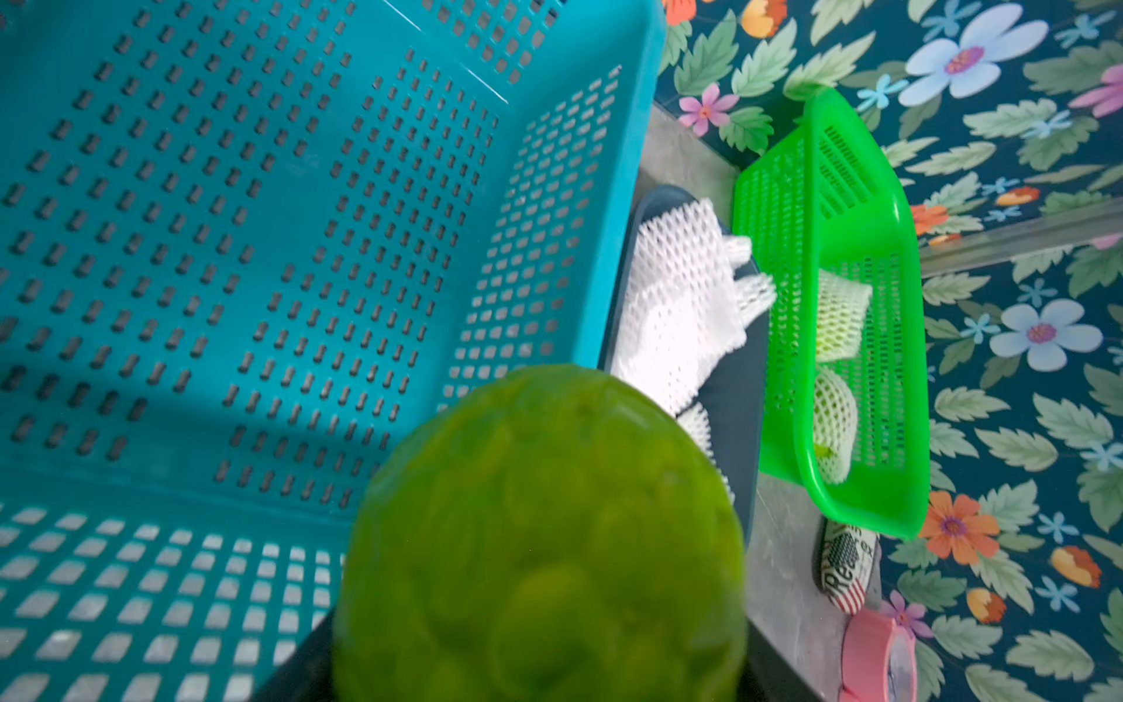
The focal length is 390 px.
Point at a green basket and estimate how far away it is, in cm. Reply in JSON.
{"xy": [809, 198], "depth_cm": 33.3}
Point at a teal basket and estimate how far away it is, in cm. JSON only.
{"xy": [317, 196], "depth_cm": 20.9}
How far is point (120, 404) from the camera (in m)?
0.161
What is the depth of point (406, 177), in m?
0.235
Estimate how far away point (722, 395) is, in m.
0.332
